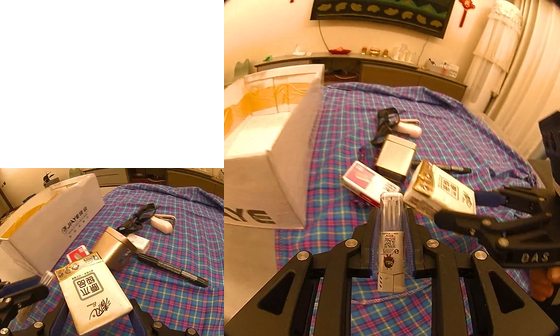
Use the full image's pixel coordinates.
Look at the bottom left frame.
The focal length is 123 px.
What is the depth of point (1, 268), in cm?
37.3
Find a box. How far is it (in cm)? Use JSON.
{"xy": [58, 223], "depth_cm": 24.6}
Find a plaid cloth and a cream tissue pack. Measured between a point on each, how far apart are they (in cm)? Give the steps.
Plaid cloth: at (197, 253), depth ~ 17.6 cm
Cream tissue pack: at (93, 295), depth ~ 10.6 cm
Difference across the image ~ 20.3 cm
Depth difference = 17.6 - 10.6 = 7.0 cm
Straight-line distance = sqrt(difference across the image**2 + depth difference**2) = sqrt(20.3**2 + 7.0**2) = 21.5 cm
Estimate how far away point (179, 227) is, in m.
0.224
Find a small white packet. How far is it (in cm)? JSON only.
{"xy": [139, 242], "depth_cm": 20.5}
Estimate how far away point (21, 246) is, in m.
0.190
